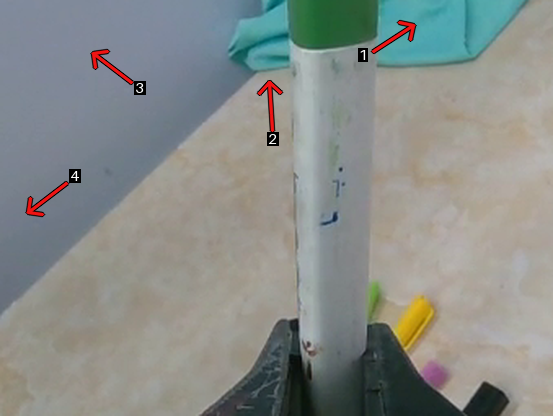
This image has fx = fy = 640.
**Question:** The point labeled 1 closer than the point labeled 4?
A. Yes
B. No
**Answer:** A. Yes

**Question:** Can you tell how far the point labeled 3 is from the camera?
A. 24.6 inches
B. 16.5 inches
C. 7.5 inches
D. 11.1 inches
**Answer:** A. 24.6 inches

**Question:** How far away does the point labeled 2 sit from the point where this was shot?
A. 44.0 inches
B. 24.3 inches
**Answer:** B. 24.3 inches

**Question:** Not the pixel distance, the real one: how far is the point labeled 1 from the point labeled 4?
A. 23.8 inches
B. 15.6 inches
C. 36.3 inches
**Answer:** B. 15.6 inches

